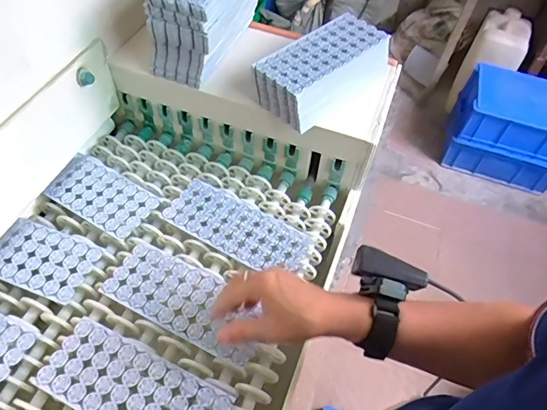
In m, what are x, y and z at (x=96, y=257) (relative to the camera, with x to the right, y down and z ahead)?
(-0.227, 0.067, 0.559)

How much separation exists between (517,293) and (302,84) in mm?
1511

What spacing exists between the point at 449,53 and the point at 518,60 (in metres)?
0.35

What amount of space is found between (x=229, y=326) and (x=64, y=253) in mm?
266

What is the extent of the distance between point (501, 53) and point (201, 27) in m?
1.58

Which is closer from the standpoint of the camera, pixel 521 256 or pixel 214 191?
pixel 214 191

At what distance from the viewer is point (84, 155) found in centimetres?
66.2

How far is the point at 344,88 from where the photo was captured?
23.59 inches

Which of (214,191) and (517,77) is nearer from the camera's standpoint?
(214,191)

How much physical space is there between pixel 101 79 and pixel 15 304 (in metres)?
0.33

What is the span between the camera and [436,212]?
177.3cm

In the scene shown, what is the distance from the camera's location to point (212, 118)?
0.66 meters

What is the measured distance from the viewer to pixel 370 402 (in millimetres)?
1311

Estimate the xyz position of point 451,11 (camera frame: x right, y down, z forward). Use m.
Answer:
(0.789, -0.858, 1.910)

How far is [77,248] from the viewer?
0.56 metres

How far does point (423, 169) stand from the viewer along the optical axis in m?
1.91

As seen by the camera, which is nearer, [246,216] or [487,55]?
[246,216]

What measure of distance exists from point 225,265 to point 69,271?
7.58 inches

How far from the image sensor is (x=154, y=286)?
1.762 feet

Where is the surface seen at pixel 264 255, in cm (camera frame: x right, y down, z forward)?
(-1.2, 6.6, 57.3)

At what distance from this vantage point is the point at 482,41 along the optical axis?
1766 mm

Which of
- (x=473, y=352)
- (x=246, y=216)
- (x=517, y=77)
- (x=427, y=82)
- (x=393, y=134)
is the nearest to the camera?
(x=473, y=352)

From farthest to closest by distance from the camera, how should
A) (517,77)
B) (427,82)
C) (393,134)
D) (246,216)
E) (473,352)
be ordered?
1. (427,82)
2. (393,134)
3. (517,77)
4. (246,216)
5. (473,352)
